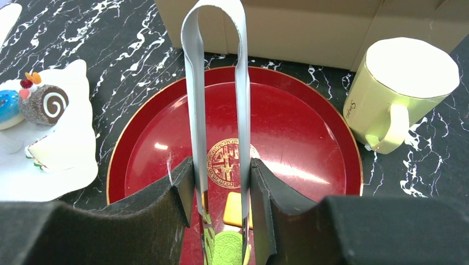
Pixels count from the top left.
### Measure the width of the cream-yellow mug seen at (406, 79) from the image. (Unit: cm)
around 8.1 centimeters

